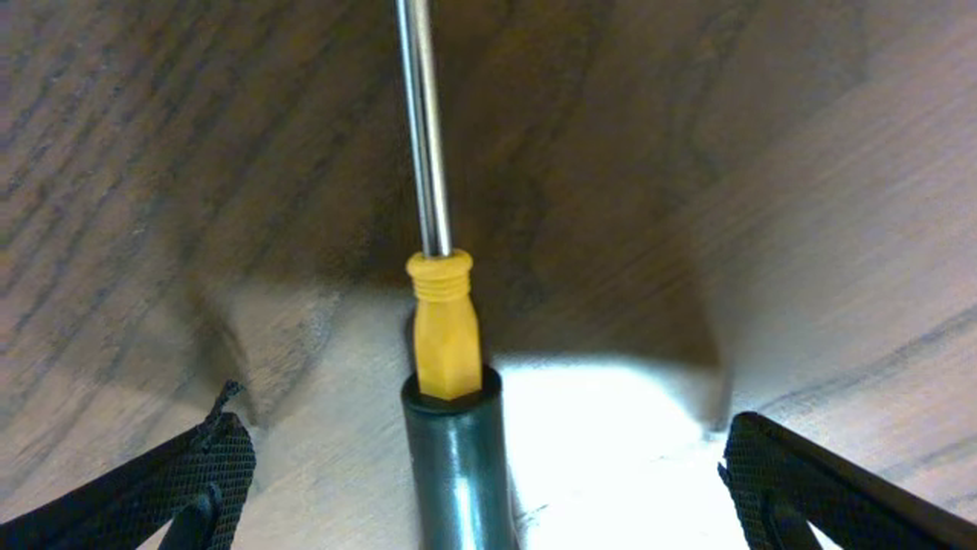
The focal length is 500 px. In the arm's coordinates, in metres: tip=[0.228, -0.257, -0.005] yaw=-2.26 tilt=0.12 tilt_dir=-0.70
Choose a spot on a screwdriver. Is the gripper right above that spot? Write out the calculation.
Screwdriver: pixel (444, 330)
Going straight down, the gripper lands at: (482, 454)
Gap right in the image ≈ -0.007 m
Gap up in the image ≈ 0.028 m
Image right, in the arm's axes = (cos(yaw), sin(yaw)) = (cos(-2.26), sin(-2.26)) = (-0.636, -0.772)
Image up, in the arm's axes = (-sin(yaw), cos(yaw)) = (0.772, -0.636)
Move = gap right × image right + gap up × image up = -0.007 × (-0.636, -0.772) + 0.028 × (0.772, -0.636) = (0.026, -0.012) m
Target = tip + move = (0.228, -0.257) + (0.026, -0.012) = (0.254, -0.269) m
Length of the move = √(0.026² + (-0.012)²) = 0.029 m
Lined up (within 0.02 m)? 0.029 ≥ 0.02, so no
